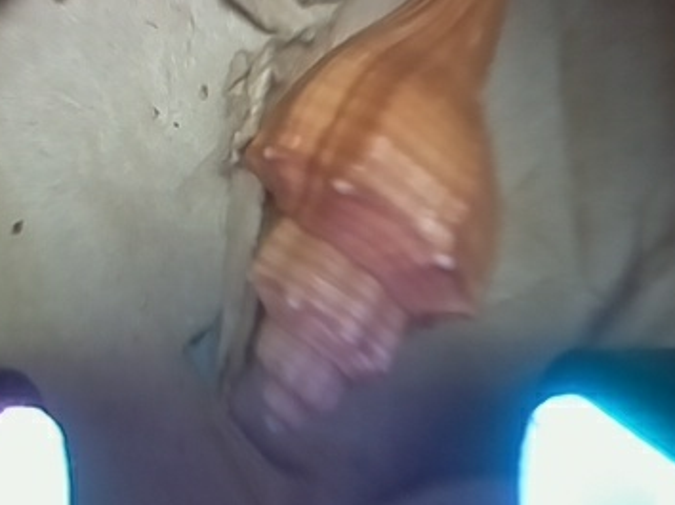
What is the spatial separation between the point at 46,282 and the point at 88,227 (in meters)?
0.010

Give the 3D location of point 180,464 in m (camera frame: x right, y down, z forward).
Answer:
(-0.024, 0.033, 0.098)

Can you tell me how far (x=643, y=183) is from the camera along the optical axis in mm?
102

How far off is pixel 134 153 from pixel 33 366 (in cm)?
3.5

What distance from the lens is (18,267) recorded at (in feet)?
0.293

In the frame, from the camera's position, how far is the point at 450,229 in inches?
3.09

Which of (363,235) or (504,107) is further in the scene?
(504,107)

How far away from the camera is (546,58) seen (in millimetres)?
98

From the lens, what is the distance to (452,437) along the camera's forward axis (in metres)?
0.103

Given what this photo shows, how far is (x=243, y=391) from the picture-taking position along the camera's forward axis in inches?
3.84

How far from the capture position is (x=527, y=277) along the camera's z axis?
0.336 ft

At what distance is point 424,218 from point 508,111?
0.032 m

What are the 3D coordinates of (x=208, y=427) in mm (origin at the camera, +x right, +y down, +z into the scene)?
(-20, 27, 98)

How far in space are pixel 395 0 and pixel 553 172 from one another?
0.037m

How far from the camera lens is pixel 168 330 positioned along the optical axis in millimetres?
95

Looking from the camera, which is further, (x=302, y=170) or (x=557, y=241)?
(x=557, y=241)

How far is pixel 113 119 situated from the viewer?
8.9cm

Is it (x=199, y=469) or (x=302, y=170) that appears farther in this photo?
(x=199, y=469)

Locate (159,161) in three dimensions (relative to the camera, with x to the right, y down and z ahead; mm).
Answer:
(-26, -13, 91)

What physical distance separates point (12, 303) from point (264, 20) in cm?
5.6

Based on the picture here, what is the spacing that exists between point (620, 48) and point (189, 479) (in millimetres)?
95
